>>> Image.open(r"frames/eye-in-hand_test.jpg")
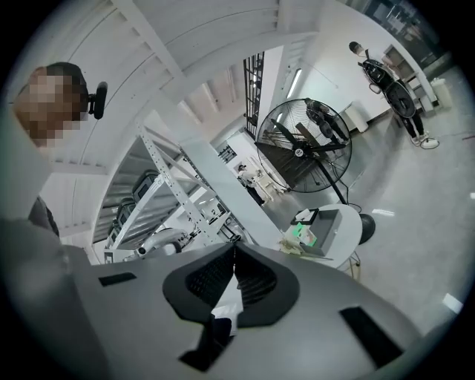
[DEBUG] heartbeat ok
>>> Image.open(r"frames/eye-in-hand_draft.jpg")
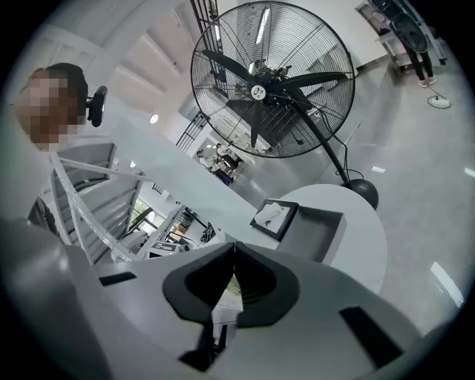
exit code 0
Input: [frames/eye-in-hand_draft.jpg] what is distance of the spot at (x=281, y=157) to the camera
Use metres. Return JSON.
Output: {"answer_m": 0.65}
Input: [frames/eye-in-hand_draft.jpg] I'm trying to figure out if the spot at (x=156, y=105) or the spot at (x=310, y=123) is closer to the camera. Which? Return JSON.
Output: {"answer": "spot at (x=310, y=123)"}
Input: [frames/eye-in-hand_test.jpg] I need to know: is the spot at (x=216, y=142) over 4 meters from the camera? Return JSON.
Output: {"answer": true}
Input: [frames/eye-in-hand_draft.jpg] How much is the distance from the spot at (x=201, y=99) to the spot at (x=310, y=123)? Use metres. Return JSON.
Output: {"answer_m": 0.61}
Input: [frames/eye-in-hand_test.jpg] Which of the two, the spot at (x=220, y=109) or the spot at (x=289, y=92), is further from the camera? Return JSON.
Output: {"answer": "spot at (x=220, y=109)"}
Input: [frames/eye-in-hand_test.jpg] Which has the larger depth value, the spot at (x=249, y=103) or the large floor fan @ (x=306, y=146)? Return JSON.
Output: {"answer": "spot at (x=249, y=103)"}
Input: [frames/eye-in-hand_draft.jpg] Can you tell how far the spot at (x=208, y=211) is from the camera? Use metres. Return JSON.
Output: {"answer_m": 0.72}
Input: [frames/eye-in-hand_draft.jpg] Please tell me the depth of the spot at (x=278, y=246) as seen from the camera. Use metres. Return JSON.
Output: {"answer_m": 0.26}
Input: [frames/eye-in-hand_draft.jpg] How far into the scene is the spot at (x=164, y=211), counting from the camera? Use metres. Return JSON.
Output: {"answer_m": 5.45}
